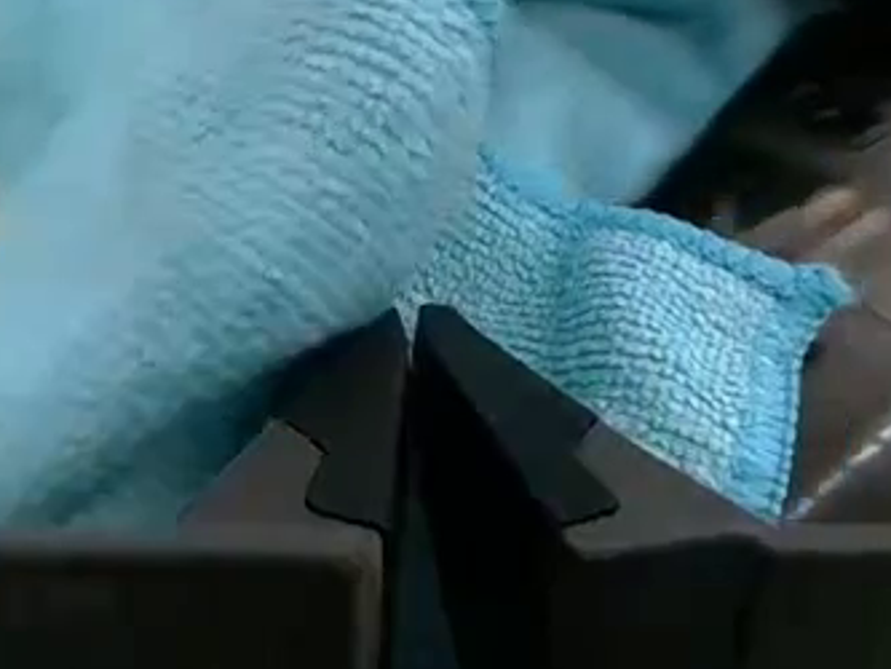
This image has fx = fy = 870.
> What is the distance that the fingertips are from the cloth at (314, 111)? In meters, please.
0.036m
